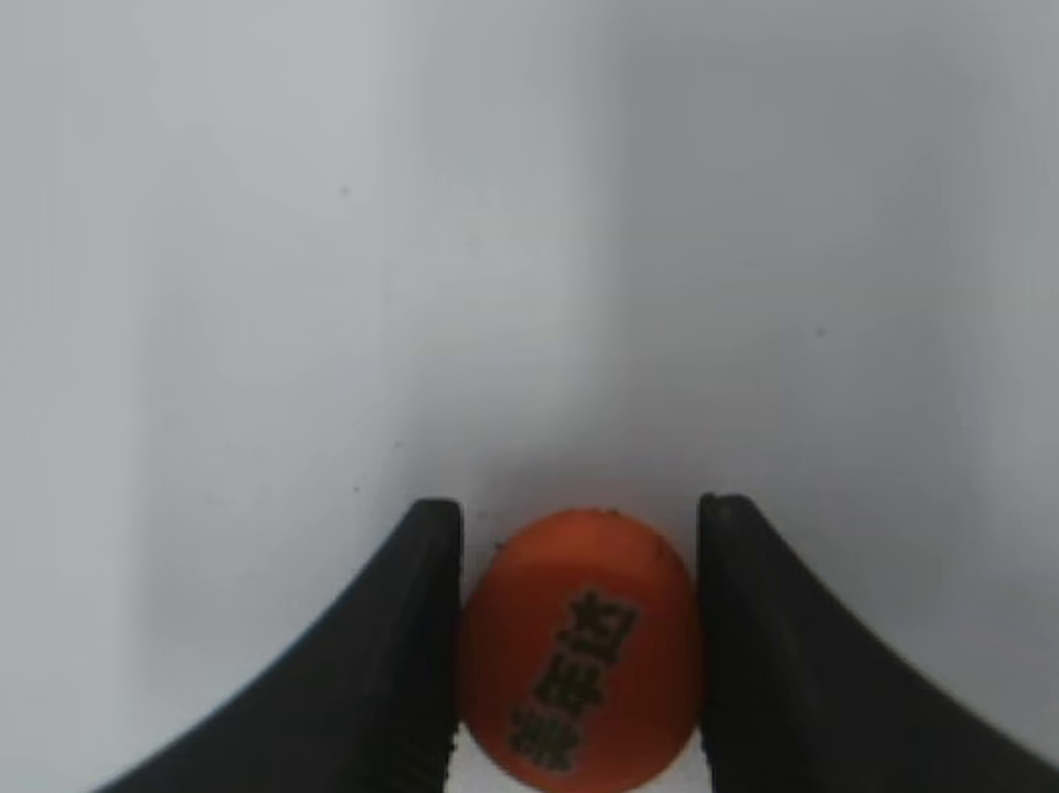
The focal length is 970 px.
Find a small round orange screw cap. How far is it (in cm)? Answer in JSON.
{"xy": [582, 657], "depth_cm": 10.7}
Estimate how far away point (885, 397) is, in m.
0.12
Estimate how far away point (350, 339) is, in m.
0.12
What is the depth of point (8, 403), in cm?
12.8
